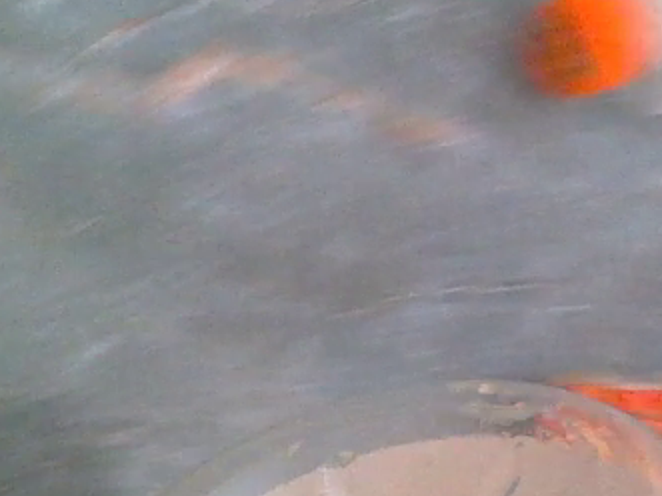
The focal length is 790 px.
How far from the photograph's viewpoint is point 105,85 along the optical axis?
177mm

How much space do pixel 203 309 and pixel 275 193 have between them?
34mm

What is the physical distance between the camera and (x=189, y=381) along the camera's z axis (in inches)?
7.02

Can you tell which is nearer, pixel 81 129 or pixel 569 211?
pixel 81 129

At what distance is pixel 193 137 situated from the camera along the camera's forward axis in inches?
7.31

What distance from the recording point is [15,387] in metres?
0.160

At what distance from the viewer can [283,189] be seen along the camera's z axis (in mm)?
196

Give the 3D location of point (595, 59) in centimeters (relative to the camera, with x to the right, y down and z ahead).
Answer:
(7.6, -5.4, 22.4)

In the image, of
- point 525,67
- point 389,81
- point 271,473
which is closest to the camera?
point 271,473

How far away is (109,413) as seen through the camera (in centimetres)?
16.9

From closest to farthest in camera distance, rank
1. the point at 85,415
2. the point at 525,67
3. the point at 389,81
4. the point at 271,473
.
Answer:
1. the point at 271,473
2. the point at 85,415
3. the point at 389,81
4. the point at 525,67

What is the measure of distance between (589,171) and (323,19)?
10.6cm

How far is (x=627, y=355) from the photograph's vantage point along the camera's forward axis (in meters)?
0.261

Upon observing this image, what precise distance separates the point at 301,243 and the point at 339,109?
37 millimetres

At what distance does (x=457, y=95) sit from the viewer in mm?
230

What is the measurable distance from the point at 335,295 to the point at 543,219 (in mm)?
81

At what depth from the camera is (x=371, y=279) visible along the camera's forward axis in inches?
8.16

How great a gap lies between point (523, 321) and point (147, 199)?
11.8 centimetres

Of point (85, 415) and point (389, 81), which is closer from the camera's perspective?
point (85, 415)

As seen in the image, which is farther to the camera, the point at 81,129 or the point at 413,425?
the point at 81,129

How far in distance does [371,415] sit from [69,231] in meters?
0.097

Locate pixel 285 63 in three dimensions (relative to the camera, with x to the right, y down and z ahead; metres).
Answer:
(-0.010, -0.044, 0.200)

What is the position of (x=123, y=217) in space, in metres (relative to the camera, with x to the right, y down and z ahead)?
(-0.044, -0.006, 0.175)
